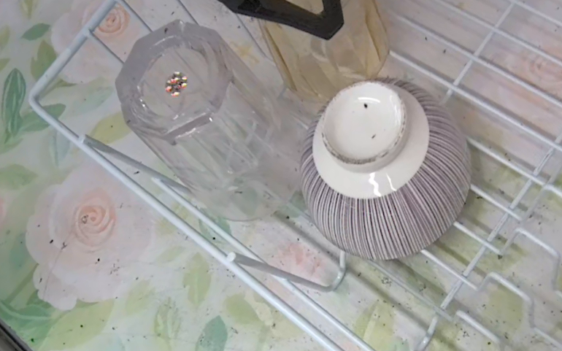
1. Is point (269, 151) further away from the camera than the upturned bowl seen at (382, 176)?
yep
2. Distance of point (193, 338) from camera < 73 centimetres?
yep
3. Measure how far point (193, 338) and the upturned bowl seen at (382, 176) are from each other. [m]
From point (193, 338) to the upturned bowl seen at (382, 176) it is 0.183 metres.
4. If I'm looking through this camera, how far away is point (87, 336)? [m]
Point (87, 336) sits 0.400 metres from the camera.
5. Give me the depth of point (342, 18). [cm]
The depth of point (342, 18) is 31.8 centimetres.
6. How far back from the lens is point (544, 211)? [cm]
The z-distance from the camera to point (544, 211) is 30.2 centimetres.
